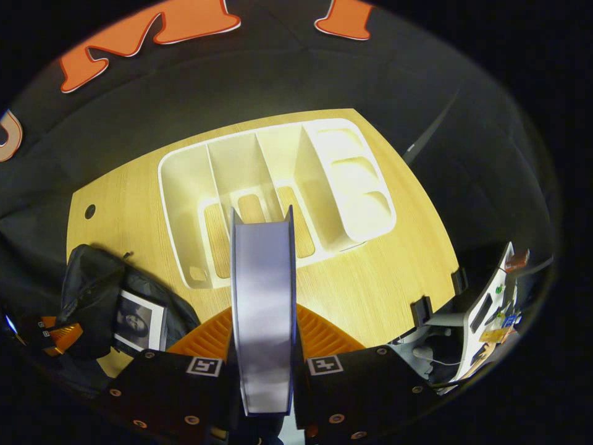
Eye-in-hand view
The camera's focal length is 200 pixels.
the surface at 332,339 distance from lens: 3.6 inches.
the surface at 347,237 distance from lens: 11.3 inches.
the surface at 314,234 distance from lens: 16.7 inches.
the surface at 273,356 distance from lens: 3.5 inches.
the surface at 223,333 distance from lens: 3.7 inches.
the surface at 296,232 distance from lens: 16.8 inches.
